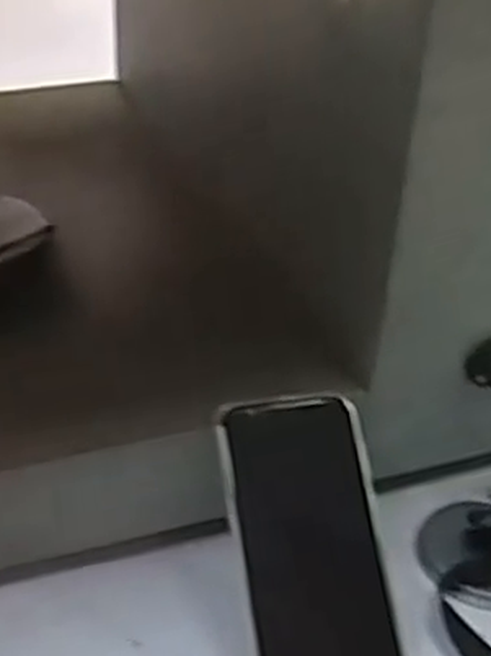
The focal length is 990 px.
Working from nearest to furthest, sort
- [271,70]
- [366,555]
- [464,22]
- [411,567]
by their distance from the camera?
[464,22]
[366,555]
[411,567]
[271,70]

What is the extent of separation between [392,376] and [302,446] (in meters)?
0.067

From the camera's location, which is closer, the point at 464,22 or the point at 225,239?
the point at 464,22

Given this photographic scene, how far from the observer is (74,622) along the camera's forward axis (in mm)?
523

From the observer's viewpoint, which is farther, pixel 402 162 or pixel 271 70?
pixel 271 70

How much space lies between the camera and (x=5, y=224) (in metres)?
0.654

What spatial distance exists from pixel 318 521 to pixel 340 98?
0.225m

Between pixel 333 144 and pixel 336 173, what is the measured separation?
16mm

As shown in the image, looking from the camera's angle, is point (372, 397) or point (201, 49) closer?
point (372, 397)

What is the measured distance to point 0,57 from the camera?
939 millimetres

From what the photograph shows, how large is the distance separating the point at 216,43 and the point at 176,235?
0.452 feet

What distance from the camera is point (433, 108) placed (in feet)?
1.537

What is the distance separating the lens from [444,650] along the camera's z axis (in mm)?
509

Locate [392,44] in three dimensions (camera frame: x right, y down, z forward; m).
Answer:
(0.068, -0.132, 0.475)

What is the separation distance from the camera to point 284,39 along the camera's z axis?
59.7cm

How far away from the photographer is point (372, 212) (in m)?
0.520

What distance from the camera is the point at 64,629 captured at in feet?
1.700

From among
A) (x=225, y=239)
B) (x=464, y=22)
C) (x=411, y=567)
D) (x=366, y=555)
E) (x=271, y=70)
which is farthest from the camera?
(x=225, y=239)

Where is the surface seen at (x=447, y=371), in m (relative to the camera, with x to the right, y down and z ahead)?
(0.114, 0.025, 0.568)

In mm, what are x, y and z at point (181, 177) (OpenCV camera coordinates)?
(-50, -117, 773)

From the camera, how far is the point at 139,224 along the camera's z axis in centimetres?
75.6

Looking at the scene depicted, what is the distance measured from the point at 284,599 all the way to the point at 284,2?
0.340 m

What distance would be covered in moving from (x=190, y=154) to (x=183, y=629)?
386 millimetres
